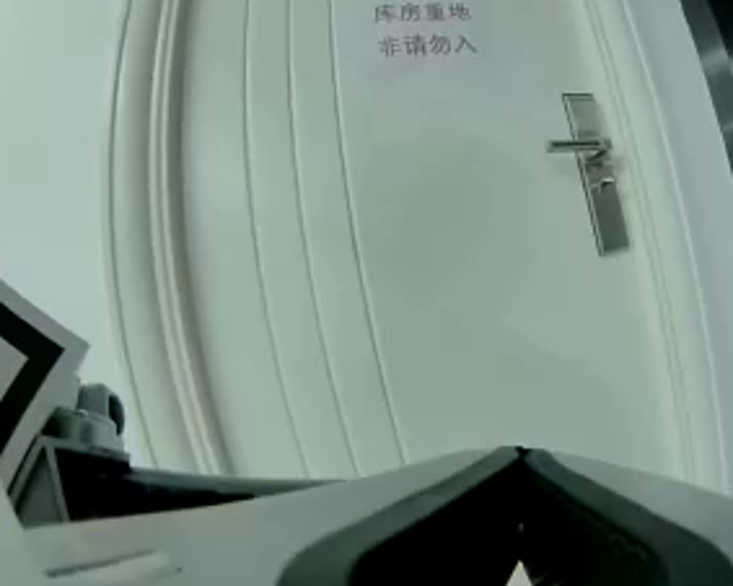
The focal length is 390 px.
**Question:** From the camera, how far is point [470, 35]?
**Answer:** Maybe 26.2 in.

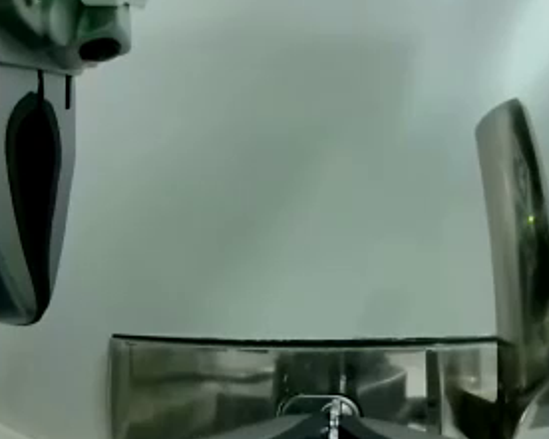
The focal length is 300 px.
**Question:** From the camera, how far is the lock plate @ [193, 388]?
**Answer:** Maybe 5.6 in.

